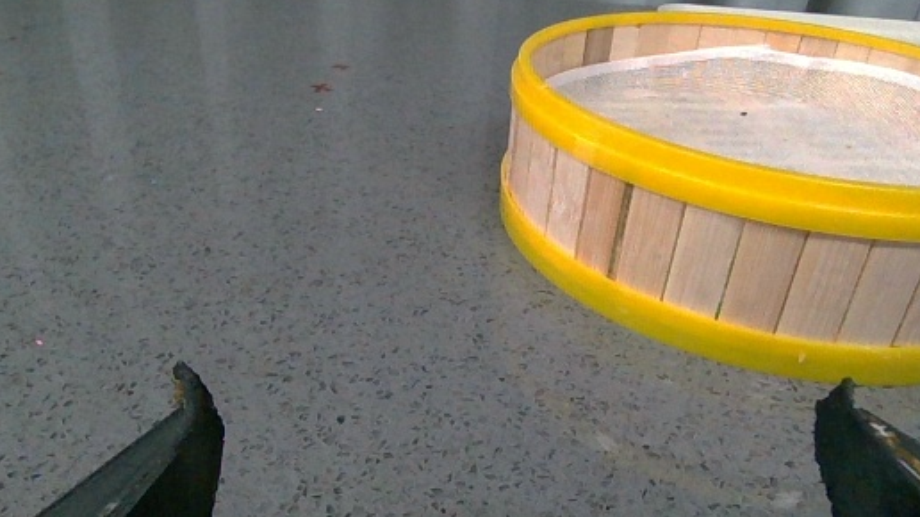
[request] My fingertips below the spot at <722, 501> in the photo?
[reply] no
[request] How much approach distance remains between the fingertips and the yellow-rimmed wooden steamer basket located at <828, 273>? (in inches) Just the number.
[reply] 4.0
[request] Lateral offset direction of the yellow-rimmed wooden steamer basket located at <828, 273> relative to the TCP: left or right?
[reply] right
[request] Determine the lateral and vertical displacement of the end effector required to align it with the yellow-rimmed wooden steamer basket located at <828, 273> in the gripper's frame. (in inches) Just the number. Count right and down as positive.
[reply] [4.0, 1.4]
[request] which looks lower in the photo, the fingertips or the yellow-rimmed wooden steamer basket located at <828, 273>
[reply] the fingertips
